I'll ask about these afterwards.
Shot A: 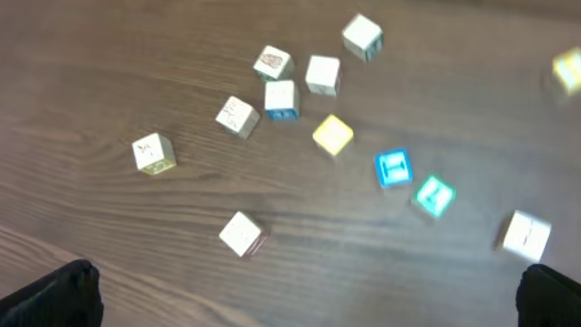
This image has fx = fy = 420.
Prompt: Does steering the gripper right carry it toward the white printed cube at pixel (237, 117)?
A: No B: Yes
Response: A

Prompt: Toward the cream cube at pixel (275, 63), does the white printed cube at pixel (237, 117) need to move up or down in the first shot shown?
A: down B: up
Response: B

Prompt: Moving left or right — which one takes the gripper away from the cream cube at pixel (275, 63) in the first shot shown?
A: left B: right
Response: B

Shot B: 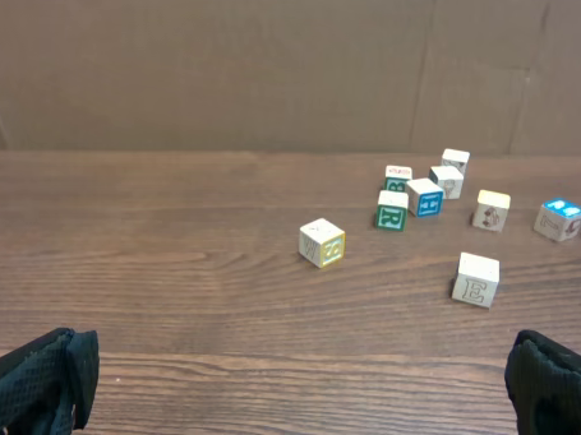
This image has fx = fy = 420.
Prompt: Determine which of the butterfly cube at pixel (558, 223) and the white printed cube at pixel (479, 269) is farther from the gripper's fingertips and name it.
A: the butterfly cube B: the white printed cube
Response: A

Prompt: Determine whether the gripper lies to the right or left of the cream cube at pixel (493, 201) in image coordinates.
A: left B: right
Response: A

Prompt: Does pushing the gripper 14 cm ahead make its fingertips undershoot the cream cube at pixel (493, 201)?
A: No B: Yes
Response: B

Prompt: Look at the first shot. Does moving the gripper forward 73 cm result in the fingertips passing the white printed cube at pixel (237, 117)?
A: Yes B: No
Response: A

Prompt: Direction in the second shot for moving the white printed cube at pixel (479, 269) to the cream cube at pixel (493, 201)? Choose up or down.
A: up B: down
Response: A

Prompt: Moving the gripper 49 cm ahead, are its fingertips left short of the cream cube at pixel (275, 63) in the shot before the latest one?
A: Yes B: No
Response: B

